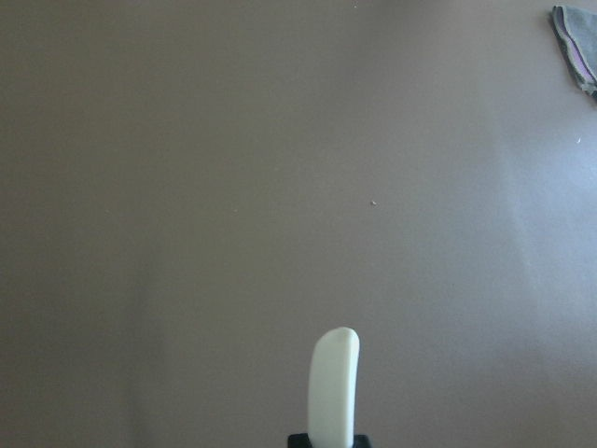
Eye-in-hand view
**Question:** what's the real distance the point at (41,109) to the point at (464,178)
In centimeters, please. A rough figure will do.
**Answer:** 32 cm

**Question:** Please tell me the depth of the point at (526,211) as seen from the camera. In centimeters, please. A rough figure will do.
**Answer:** 39 cm

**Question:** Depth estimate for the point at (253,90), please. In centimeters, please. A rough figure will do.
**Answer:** 32 cm

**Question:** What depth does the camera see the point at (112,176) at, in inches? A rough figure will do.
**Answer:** 10 in

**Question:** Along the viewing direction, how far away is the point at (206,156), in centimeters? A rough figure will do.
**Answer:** 29 cm

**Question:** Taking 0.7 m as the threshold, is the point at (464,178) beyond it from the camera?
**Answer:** no

